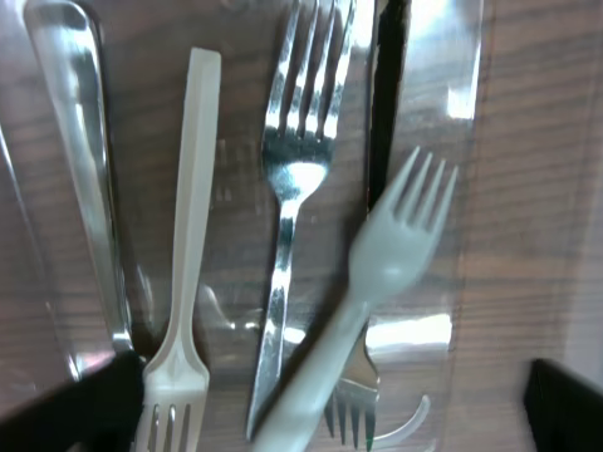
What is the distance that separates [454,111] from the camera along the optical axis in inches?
5.51

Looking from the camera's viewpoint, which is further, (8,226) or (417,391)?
(417,391)

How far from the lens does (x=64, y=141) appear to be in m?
0.144

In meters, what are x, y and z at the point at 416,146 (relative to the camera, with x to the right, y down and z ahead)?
(0.042, -0.029, 0.145)

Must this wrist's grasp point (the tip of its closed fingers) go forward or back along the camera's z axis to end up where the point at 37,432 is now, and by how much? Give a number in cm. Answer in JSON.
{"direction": "back", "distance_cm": 3.0}

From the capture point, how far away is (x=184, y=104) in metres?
0.140

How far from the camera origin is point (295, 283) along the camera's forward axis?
16.5cm

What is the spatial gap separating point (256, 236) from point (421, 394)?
109mm

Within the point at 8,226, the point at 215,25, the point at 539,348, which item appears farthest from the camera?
the point at 539,348

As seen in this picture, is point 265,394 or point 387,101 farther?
point 265,394

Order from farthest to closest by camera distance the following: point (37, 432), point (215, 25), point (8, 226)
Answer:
1. point (8, 226)
2. point (215, 25)
3. point (37, 432)

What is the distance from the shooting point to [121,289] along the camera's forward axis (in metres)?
0.165

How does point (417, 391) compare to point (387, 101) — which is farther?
point (417, 391)

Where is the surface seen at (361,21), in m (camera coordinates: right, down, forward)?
(0.019, -0.066, 0.130)

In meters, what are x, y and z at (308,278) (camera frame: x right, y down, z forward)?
(0.003, 0.021, 0.164)

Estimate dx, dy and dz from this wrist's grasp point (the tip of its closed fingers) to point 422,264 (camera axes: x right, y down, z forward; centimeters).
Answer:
(3.8, -2.0, 5.4)

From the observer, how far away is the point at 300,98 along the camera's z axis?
0.139 m

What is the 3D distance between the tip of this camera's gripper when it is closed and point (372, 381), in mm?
96

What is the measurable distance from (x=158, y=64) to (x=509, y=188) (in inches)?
5.19

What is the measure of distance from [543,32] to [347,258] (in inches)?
4.14

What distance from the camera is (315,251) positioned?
16.0cm

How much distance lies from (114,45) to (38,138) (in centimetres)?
4.2

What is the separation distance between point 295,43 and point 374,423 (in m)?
0.169

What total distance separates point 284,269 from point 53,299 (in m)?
0.090

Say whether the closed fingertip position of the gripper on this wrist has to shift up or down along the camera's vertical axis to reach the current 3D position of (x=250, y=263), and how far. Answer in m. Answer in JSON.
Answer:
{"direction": "up", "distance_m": 0.020}

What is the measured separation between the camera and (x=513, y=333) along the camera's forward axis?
0.572ft

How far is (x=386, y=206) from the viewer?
5.61 inches
